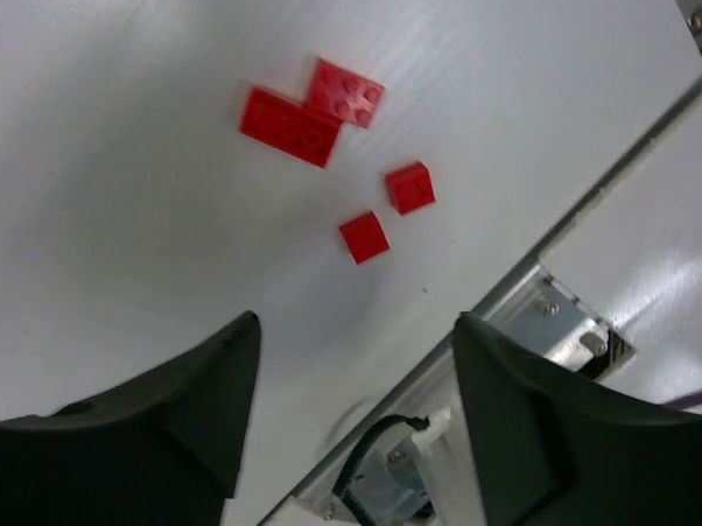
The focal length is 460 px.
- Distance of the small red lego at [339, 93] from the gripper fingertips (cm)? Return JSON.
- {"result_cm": 7.6}
